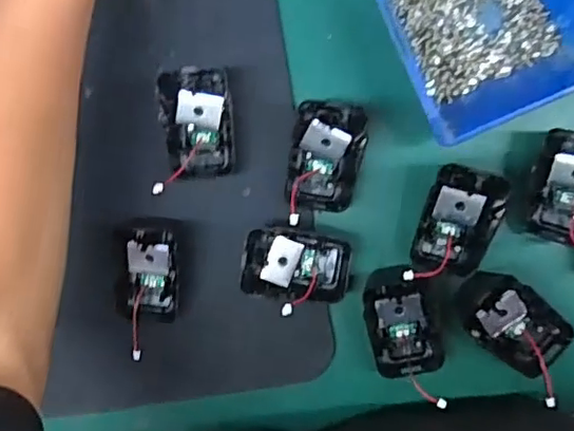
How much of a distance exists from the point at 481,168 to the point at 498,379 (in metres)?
0.136

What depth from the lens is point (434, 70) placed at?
0.376 meters

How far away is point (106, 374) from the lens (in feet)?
1.249

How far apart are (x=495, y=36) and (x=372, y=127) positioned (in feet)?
0.302

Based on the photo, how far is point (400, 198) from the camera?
39.9 centimetres

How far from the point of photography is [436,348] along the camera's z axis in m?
0.383

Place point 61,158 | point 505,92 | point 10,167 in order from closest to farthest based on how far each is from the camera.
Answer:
1. point 10,167
2. point 61,158
3. point 505,92

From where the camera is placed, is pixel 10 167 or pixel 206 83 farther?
pixel 206 83

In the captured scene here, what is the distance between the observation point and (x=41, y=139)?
0.948 feet

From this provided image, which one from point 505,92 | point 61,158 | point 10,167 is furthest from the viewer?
point 505,92

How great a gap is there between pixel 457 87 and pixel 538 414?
0.205 m

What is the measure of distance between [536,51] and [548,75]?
0.022m

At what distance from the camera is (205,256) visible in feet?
1.290

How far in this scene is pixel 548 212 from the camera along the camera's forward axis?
38.8 centimetres

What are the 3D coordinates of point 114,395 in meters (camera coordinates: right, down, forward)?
(-0.112, 0.117, 0.384)

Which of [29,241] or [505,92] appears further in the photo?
[505,92]

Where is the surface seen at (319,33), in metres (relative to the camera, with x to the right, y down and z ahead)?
(0.021, -0.119, 0.389)

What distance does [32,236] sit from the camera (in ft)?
0.939

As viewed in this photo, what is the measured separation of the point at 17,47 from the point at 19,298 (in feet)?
0.395

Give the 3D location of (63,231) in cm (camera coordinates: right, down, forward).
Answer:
(-11.9, 0.9, 31.3)

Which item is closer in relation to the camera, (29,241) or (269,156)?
(29,241)

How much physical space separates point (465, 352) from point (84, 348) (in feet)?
0.815

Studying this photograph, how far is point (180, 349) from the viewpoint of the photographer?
0.397m
